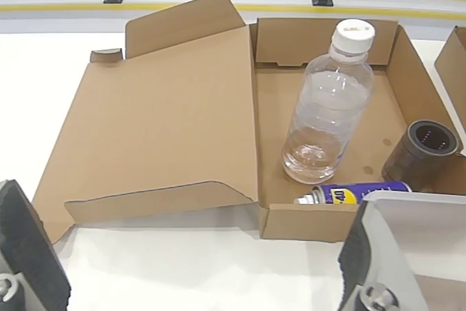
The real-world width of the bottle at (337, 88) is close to 0.057 meters.
